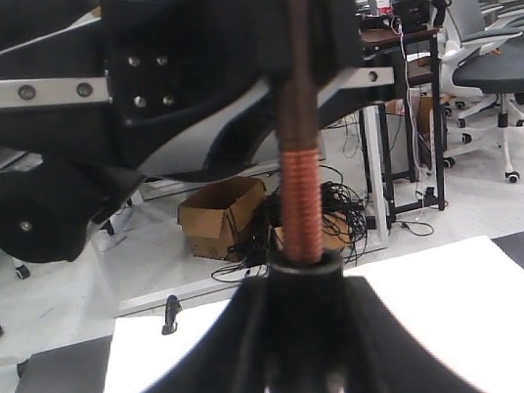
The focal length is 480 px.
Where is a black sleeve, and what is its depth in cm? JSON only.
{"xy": [304, 348], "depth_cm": 10.4}
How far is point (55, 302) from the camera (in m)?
2.07
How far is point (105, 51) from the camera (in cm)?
15.0
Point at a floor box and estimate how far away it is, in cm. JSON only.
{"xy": [221, 215], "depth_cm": 201.5}
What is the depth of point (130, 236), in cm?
247.4
